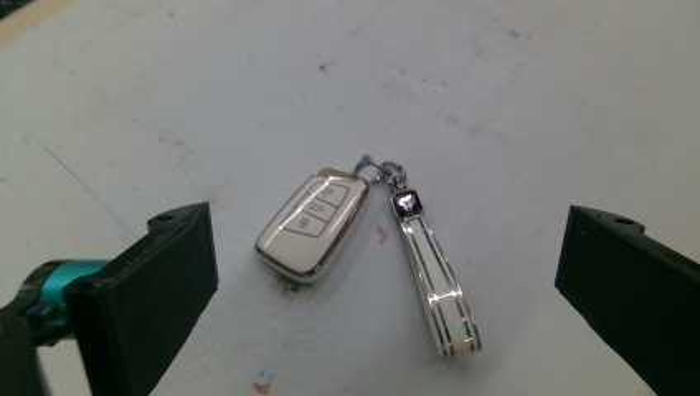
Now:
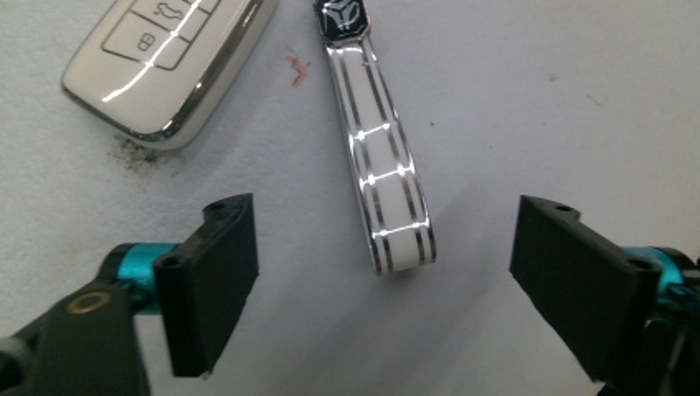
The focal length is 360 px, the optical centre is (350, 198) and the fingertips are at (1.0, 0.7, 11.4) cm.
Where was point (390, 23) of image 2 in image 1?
[436, 207]
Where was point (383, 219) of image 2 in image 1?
[445, 320]
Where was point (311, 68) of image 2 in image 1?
[390, 233]
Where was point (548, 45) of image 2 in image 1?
[534, 213]
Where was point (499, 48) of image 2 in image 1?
[503, 217]
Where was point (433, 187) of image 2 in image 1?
[474, 305]
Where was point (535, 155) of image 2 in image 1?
[538, 282]
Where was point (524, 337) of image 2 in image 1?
out of view
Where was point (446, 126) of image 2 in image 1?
[477, 265]
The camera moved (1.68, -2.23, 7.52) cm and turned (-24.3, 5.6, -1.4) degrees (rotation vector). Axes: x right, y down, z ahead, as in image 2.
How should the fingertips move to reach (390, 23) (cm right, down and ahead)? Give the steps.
Match in image 1: (436, 207)
Lens distortion: small
With the camera's turn undone = (436, 207) rotated by (24.3, -5.6, 1.4) degrees = (406, 49)
Shift in y = 49 − 23 = 26 px
Pixels from centre = 49 − 198 = -149 px
Depth = (focal length × move down − pixels from centre × move ahead) ÷ shift = (360 × (-2.23) − (-149) × 7.52) ÷ 26 = (-802.8 − (-1120.48)) ÷ 26 = 317.68 ÷ 26 = 12.2 cm
Right of the camera = (x − centre x) × depth ÷ focal length = (390 − 350) × 12.2 ÷ 360 = 1.4 cm
Down from the camera = (y − centre y) × depth ÷ focal length = (23 − 198) × 12.2 ÷ 360 = -5.9 cm
Offset = (right, down, depth) − fingertips = (1.4, -5.9, 12.2) − (1.0, 0.7, 11.4) = (0.4, -6.6, 0.8) cm
Is that point where the fingertips would close? no
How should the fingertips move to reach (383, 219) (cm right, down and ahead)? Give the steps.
Match in image 1: (445, 320)
Lens distortion: small
With the camera's turn undone = (445, 320) rotated by (24.3, -5.6, 1.4) degrees = (403, 164)
Shift in y = 164 − 219 = -55 px
Pixels from centre = 164 − 198 = -34 px
Depth = (focal length × move down − pixels from centre × move ahead) ÷ shift = (360 × (-2.23) − (-34) × 7.52) ÷ (-55) = (-802.8 − (-255.68)) ÷ (-55) = -547.12 ÷ (-55) = 9.9 cm
Right of the camera = (x − centre x) × depth ÷ focal length = (383 − 350) × 9.9 ÷ 360 = 0.9 cm
Down from the camera = (y − centre y) × depth ÷ focal length = (219 − 198) × 9.9 ÷ 360 = 0.6 cm
Offset = (right, down, depth) − fingertips = (0.9, 0.6, 9.9) − (1.0, 0.7, 11.4) = (-0.1, -0.1, -1.5) cm
Is that point where the fingertips would close? yes
